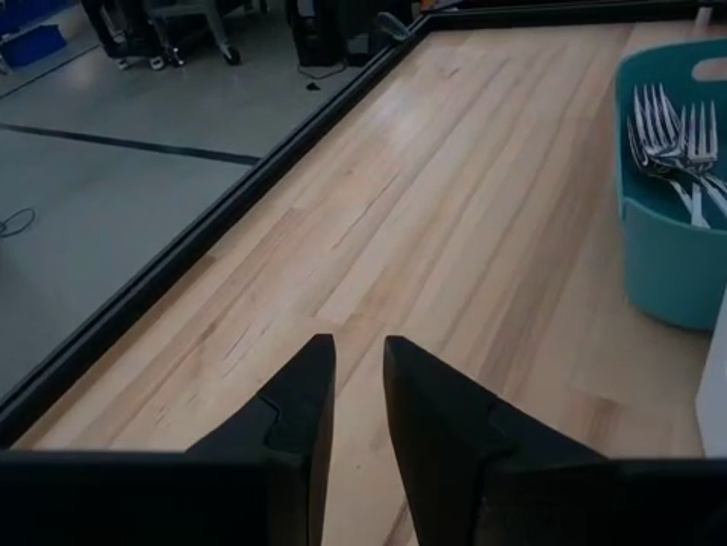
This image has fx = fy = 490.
<question>depth from camera for the point at [539, 361]
Answer in inches.</question>
<answer>It's roughly 11.1 inches from the lens.</answer>
<question>hey which is further back, the point at [140, 266] or the point at [592, 70]</question>
<answer>Probably the point at [140, 266].</answer>
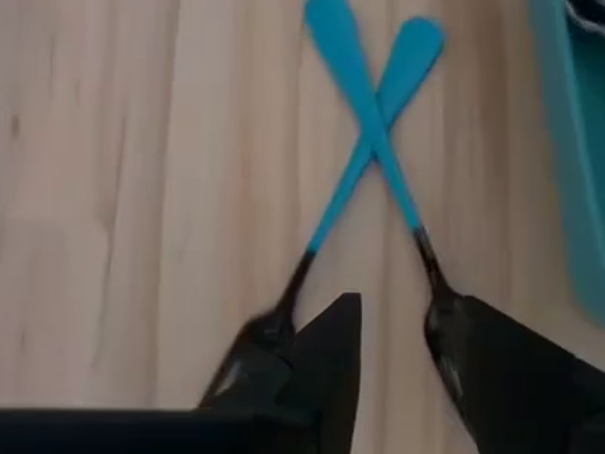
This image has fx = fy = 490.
<question>depth from camera for the point at [82, 178]
Answer in inches.</question>
<answer>It's roughly 8.6 inches from the lens.</answer>
<question>hey which is further back, the point at [504, 379] or the point at [97, 356]</question>
<answer>Probably the point at [97, 356].</answer>
